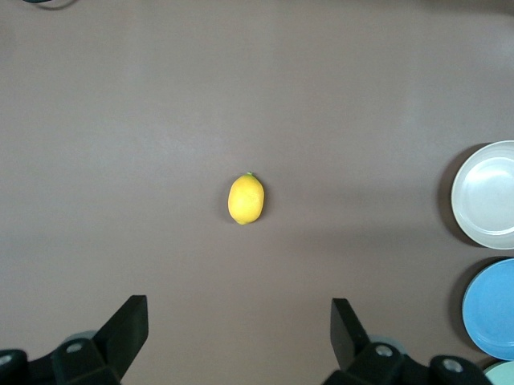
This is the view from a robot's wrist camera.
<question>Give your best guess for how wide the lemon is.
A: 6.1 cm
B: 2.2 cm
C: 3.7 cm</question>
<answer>A: 6.1 cm</answer>
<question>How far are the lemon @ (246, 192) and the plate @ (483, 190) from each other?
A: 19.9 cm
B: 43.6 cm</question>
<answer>B: 43.6 cm</answer>
